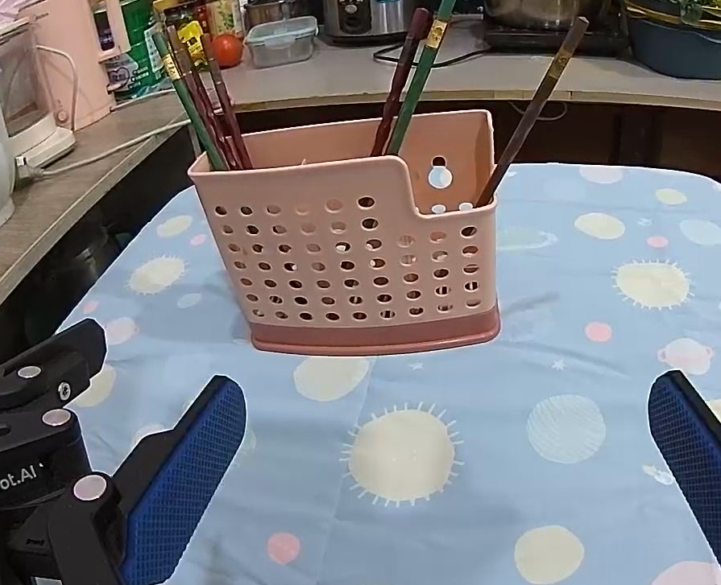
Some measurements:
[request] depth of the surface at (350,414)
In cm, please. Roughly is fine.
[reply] 31 centimetres.
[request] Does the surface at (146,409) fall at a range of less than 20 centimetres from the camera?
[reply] No.
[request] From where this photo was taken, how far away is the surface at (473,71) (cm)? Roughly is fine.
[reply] 74 centimetres.
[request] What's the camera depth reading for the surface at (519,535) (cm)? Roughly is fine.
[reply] 23 centimetres.
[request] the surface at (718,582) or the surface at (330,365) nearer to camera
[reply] The surface at (718,582).
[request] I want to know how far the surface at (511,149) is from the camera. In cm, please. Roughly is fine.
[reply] 27 centimetres.
